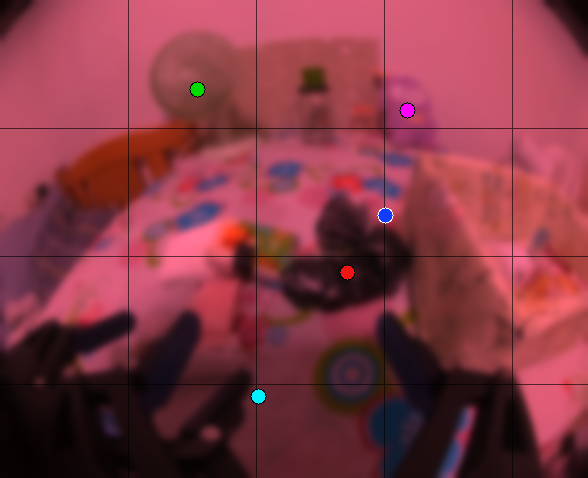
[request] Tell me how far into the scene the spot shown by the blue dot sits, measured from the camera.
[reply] 27.4 centimetres.
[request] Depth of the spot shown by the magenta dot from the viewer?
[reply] The spot shown by the magenta dot sits about 44.6 centimetres away.
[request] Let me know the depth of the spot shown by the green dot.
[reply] Around 38.3 centimetres.
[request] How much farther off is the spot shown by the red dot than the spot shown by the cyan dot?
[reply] Estimated 4.6 centimetres.
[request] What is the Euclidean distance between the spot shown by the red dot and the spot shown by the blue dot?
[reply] About 13.2 centimetres apart.
